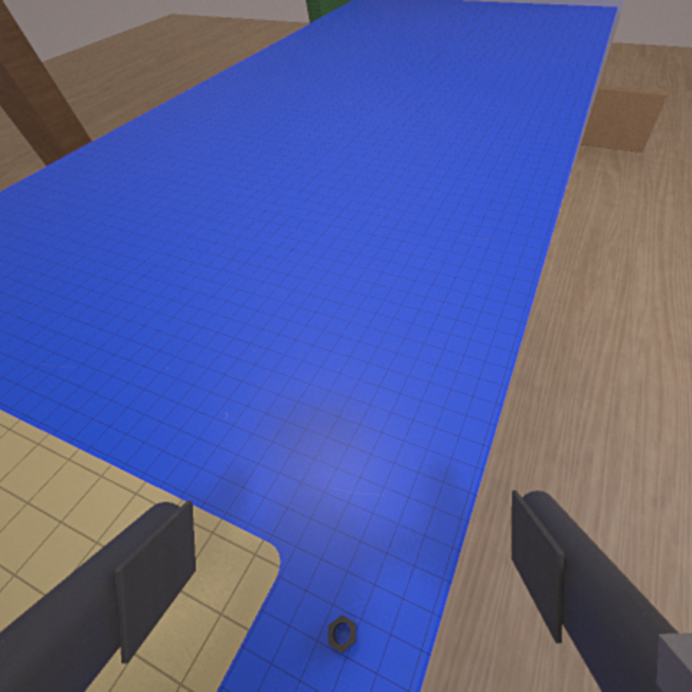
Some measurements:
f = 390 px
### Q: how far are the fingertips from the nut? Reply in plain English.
It's 3.8 inches.

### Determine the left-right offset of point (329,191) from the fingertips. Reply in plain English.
My estimate is 2.0 inches to the left.

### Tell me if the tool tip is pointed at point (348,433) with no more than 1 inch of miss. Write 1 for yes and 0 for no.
1

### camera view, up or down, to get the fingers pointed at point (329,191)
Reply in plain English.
Go up to aim at point (329,191).

